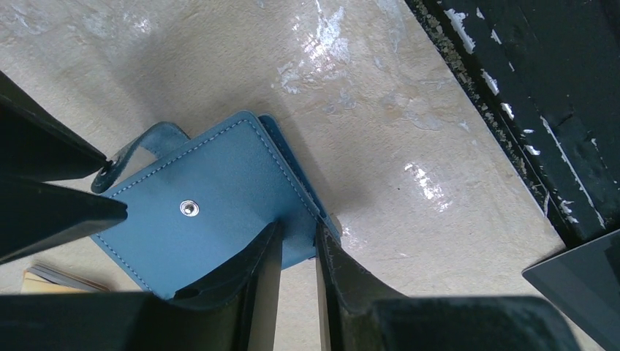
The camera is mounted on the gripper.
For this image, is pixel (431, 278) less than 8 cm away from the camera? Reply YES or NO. NO.
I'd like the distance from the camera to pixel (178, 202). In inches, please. It's 5.6 in away.
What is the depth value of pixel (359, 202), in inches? It's about 6.0 in away.
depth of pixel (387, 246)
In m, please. That's 0.161 m.
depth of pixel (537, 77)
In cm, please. 11.7 cm.
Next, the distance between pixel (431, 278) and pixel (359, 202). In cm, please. approx 5.9 cm
